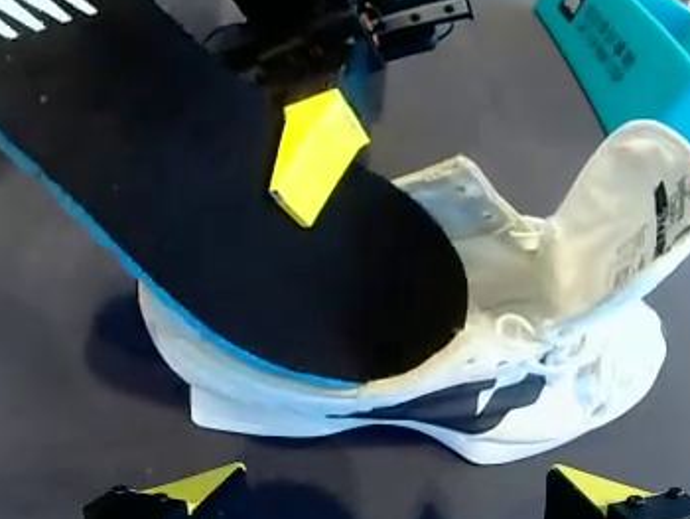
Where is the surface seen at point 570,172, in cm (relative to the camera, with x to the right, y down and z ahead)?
(20.1, -8.6, 33.4)

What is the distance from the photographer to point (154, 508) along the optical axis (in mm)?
67

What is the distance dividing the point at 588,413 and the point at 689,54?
2.384ft

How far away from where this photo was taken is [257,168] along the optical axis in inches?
4.59

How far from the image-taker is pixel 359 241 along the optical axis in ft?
0.46

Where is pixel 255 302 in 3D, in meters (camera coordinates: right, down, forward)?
(-0.025, 0.012, 0.113)

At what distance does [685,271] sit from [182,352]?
1.357 ft

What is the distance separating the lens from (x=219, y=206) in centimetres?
10.7

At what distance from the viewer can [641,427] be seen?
0.721ft

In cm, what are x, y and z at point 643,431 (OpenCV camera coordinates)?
(20.9, 11.6, 21.8)

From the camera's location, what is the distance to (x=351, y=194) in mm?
139

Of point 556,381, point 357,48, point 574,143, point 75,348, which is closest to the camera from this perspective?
point 357,48

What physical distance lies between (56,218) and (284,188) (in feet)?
0.81

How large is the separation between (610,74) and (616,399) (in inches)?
14.84

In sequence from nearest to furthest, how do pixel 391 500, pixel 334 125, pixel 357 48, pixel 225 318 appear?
1. pixel 225 318
2. pixel 334 125
3. pixel 357 48
4. pixel 391 500

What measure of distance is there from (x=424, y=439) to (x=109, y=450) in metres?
0.18

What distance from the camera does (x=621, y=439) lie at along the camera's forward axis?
21.4 centimetres

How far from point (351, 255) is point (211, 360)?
0.208ft

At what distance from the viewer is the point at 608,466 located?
0.671ft

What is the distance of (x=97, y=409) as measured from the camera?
19.8 cm

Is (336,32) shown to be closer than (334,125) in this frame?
No

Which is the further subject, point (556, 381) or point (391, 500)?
point (391, 500)
